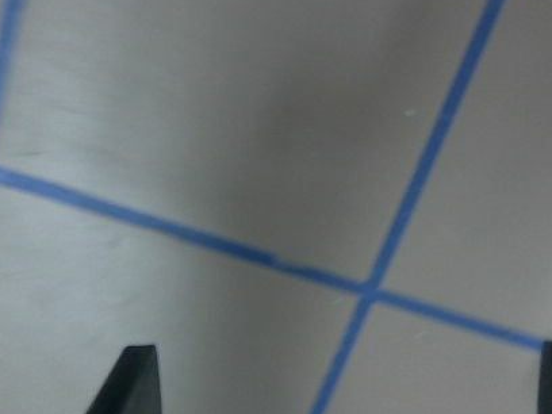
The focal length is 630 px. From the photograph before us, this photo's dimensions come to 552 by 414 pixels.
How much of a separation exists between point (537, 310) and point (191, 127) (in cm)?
25.4

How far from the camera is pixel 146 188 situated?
15.04 inches

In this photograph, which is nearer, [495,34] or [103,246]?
[495,34]

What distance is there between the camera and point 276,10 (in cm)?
35.7

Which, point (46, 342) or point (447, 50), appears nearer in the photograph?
point (447, 50)

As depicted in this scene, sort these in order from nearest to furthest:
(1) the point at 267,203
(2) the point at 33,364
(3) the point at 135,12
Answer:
(3) the point at 135,12 → (1) the point at 267,203 → (2) the point at 33,364

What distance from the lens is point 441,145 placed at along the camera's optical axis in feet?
1.245

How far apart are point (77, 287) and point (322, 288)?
154 mm

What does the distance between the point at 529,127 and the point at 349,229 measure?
0.415 feet

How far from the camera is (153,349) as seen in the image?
0.134m

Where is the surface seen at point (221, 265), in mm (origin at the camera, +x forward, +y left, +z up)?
(395, 34, -37)

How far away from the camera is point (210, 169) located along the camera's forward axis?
0.380 metres

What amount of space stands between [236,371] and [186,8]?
0.229 metres

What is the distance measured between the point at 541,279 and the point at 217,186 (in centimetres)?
21.9

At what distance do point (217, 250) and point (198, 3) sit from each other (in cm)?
14.8

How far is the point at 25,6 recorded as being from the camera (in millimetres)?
354

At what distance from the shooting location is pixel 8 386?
41.4 cm

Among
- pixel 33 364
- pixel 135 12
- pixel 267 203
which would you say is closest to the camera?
pixel 135 12

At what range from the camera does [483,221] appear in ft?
1.286

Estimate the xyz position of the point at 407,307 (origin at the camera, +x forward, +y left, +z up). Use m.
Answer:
(0.405, -0.086, -0.066)

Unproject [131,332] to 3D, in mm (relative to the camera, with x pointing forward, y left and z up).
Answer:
(406, 92, -80)

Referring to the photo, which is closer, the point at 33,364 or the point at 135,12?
the point at 135,12

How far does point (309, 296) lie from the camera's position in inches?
15.82
